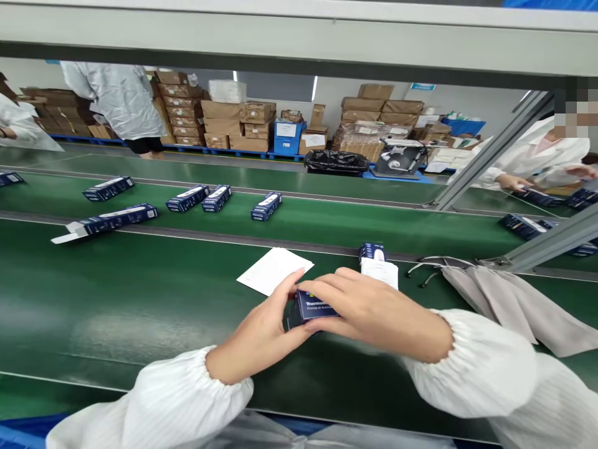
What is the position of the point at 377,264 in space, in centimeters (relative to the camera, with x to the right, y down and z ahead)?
(16.9, 11.4, 43.3)

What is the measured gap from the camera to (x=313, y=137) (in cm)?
322.1

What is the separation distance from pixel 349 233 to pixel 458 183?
0.46 meters

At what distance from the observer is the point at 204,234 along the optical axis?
0.54 m

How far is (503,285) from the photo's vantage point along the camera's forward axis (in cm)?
41.6

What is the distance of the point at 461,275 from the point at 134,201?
1.01 meters

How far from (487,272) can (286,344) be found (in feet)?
1.54

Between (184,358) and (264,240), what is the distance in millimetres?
353

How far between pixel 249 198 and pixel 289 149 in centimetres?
296.1

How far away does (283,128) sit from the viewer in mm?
3068

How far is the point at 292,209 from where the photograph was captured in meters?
0.67

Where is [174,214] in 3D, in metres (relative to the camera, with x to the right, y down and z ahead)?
(-0.404, -0.041, 0.618)

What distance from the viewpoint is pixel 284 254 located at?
0.49 meters

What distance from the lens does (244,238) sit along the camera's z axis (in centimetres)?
53.2

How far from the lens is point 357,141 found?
3.23 m

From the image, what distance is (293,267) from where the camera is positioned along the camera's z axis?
1.520 feet

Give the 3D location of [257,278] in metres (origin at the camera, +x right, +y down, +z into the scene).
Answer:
(-0.093, 0.158, 0.428)

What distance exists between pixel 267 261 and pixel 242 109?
3376 mm
